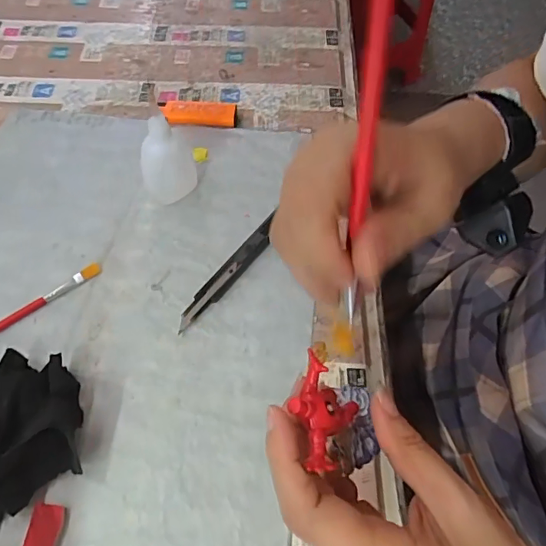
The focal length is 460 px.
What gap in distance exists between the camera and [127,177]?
0.398m

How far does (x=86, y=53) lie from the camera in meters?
0.477

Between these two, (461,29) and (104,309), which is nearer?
(104,309)

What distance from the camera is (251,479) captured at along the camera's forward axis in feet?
0.944

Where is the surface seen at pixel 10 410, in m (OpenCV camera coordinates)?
(-0.161, 0.083, 0.278)

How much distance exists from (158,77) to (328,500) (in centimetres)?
42.6

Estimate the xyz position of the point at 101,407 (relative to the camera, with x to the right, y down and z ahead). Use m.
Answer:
(-0.114, 0.088, 0.305)

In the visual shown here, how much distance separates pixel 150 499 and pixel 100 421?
0.193 feet

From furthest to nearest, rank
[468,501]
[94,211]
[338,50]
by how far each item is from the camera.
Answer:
[338,50]
[94,211]
[468,501]

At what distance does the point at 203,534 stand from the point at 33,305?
0.641ft

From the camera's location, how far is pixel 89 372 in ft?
1.036

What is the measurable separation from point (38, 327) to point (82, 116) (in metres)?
0.218

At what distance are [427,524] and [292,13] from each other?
0.517 meters

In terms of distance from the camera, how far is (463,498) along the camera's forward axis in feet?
0.626

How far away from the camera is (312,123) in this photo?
0.437 meters

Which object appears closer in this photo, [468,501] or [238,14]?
[468,501]

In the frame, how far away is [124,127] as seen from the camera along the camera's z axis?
0.429m

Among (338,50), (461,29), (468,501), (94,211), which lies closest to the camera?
(468,501)

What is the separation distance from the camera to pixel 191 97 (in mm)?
453

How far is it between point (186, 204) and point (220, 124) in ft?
0.311

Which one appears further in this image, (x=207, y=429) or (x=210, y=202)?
(x=210, y=202)

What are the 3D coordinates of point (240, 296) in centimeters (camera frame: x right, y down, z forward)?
(-2.5, 1.7, 34.4)

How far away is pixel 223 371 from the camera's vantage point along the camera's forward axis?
320mm
